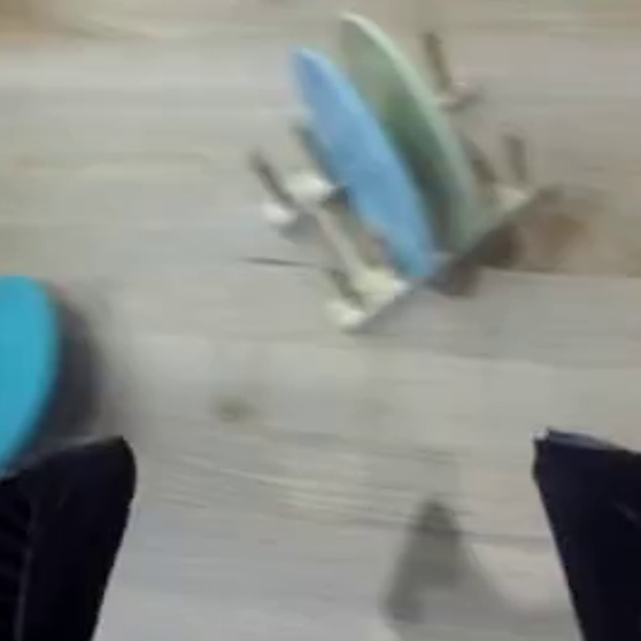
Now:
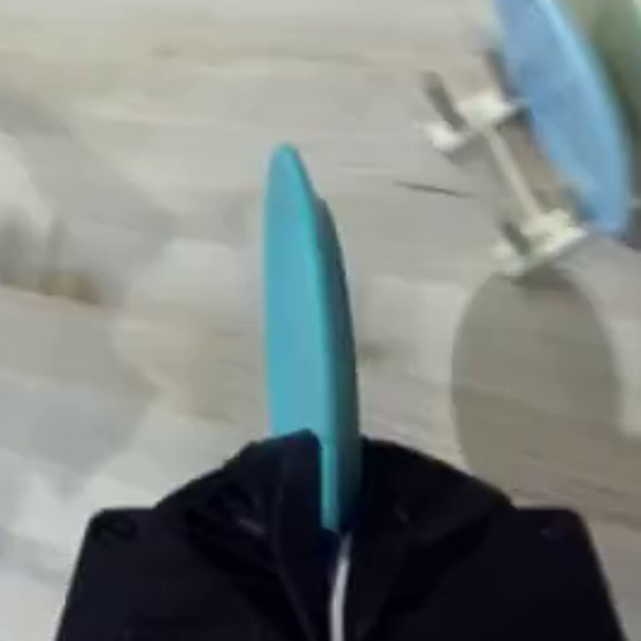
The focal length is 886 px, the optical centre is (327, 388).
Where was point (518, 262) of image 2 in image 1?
[352, 316]
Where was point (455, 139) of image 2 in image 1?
[287, 215]
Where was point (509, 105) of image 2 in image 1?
[331, 185]
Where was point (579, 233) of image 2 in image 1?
[402, 287]
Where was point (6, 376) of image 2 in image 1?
out of view
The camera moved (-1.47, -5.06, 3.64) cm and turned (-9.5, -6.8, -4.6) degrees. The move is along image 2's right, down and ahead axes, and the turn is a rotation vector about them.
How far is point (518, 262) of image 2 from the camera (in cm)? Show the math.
Match in image 1: (352, 316)
Lens distortion: small
Corrected for the turn = (352, 316) rotated by (9.5, 6.8, 4.6) degrees = (472, 170)
Shift in y = 170 - 262 = -92 px
Pixels from centre = 170 - 388 = -218 px
Depth = (focal length * move down - pixels from centre * move ahead) / shift = (886 * (-5.06) - (-218) * 3.64) / (-92) = (-4483.16 - (-793.52)) / (-92) = -3689.64 / (-92) = 40.1 cm
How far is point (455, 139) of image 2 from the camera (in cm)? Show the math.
Match in image 1: (287, 215)
Lens distortion: small
Corrected for the turn = (287, 215) rotated by (9.5, 6.8, 4.6) degrees = (414, 57)
Shift in y = 57 - 139 = -82 px
Pixels from centre = 57 - 388 = -331 px
Depth = (focal length * move down - pixels from centre * move ahead) / shift = (886 * (-5.06) - (-331) * 3.64) / (-82) = (-4483.16 - (-1204.84)) / (-82) = -3278.32 / (-82) = 40.0 cm
